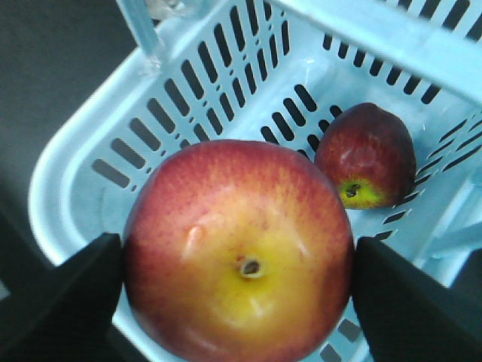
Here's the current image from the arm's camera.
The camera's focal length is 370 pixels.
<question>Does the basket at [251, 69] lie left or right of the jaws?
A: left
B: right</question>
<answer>B</answer>
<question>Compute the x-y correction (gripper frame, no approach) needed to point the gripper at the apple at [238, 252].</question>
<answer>left 0.1 cm, then up 1.2 cm</answer>
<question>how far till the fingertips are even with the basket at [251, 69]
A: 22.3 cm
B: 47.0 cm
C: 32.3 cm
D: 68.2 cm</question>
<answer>A</answer>
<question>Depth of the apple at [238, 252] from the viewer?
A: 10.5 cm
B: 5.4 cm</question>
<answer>A</answer>
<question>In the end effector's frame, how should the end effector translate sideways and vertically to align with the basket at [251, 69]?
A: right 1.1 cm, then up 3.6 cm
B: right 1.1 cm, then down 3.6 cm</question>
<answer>A</answer>
